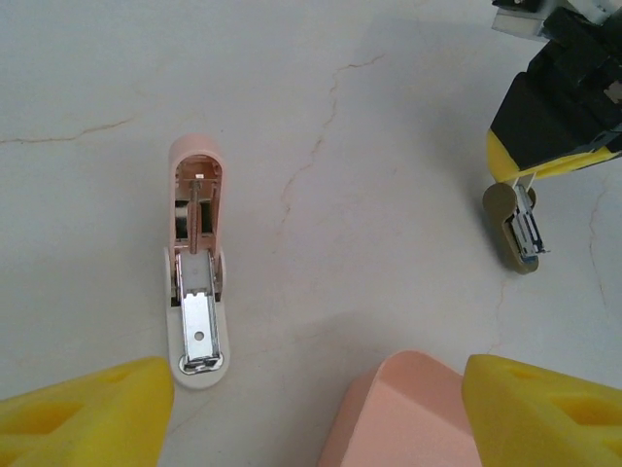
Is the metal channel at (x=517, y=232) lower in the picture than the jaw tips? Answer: no
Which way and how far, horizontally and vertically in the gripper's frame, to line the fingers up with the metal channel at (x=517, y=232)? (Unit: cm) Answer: 14.0cm right, 4.2cm down
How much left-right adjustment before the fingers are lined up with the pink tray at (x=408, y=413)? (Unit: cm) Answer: 4.9cm right
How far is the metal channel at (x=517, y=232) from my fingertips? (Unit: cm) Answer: approx. 22.5cm
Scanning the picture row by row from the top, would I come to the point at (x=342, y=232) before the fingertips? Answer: yes
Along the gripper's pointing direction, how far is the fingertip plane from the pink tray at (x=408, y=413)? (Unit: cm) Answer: approx. 7.1cm
